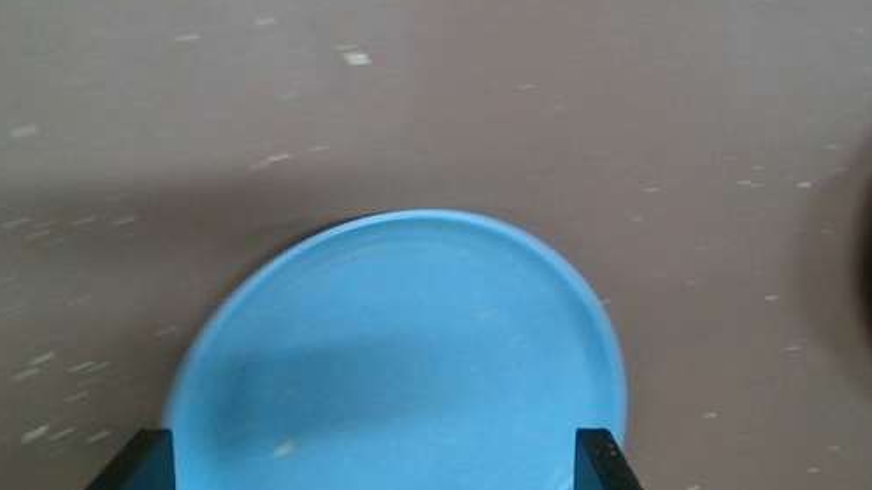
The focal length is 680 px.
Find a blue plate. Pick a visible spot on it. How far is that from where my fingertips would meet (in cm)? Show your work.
Where the fingertips would meet: at (377, 443), depth ≈ 16.4 cm
Blue plate: at (376, 406), depth ≈ 29.9 cm
Forward = object depth - fingertip depth = 29.9 - 16.4 = 13.5 cm
Right of the fingertips ≈ -0.9 cm
Down from the fingertips ≈ 3.5 cm
Straight-line distance = √(forward² + right² + down²) = √(13.5² + (-0.9)² + 3.5²) = 14.0 cm
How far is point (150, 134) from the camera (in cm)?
26.6
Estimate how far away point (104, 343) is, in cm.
27.0
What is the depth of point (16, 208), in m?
0.255
